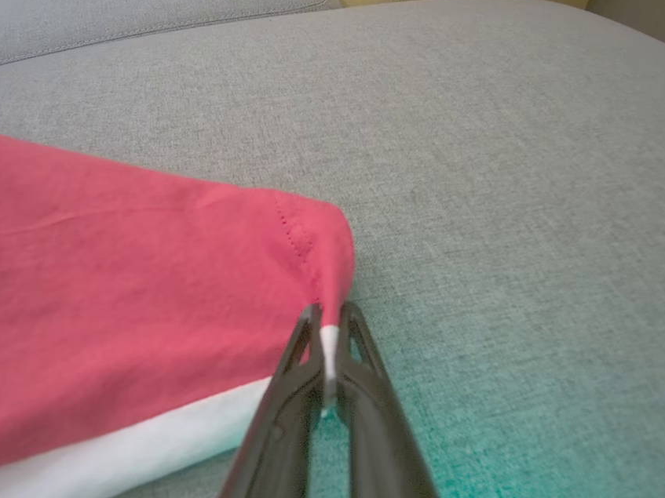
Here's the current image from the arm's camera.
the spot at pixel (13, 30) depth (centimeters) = 45.7
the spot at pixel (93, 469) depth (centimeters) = 8.7
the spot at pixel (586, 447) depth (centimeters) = 9.1
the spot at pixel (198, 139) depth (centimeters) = 17.8
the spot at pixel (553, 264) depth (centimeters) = 12.8
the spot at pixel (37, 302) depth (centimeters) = 11.2
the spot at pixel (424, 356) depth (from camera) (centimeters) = 10.8
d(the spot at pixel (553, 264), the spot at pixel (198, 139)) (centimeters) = 15.2
